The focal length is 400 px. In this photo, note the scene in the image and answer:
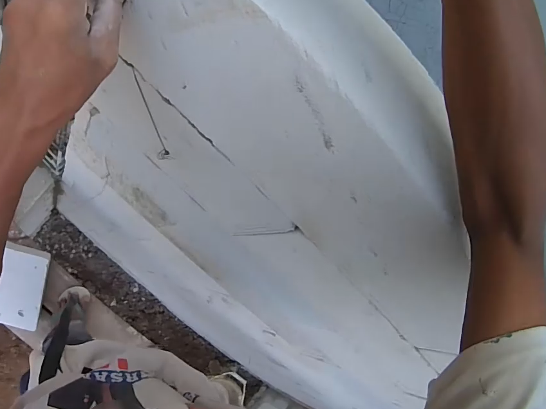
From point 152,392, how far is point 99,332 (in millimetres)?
1119

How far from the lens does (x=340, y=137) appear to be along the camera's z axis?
29.8 cm

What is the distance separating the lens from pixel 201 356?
324.1cm

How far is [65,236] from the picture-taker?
2781 mm

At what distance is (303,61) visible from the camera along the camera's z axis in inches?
9.94

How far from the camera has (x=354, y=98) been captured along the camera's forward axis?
10.32 inches

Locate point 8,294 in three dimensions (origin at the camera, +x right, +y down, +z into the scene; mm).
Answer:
(-804, 320, 1035)

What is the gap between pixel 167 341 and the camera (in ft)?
10.001

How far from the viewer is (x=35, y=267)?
1.067 m

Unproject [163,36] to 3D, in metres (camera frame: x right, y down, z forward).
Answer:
(-0.090, -0.144, 0.309)

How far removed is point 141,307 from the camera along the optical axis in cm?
305.9

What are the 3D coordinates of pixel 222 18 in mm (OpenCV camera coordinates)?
(-31, -129, 255)

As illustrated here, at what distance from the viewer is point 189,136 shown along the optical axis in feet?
1.425
